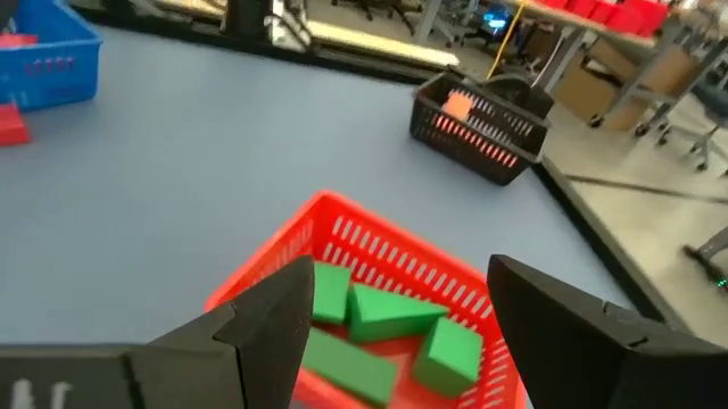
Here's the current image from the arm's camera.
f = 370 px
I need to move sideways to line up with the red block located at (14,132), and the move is 26.6 centimeters to the left.
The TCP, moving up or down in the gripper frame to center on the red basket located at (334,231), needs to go 4.9 centimeters down.
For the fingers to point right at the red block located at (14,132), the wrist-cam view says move up.
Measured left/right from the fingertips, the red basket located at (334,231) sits 3.1 centimeters to the left.
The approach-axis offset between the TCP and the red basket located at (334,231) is 13.6 centimeters.
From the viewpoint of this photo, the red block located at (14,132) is 26.6 centimeters away.
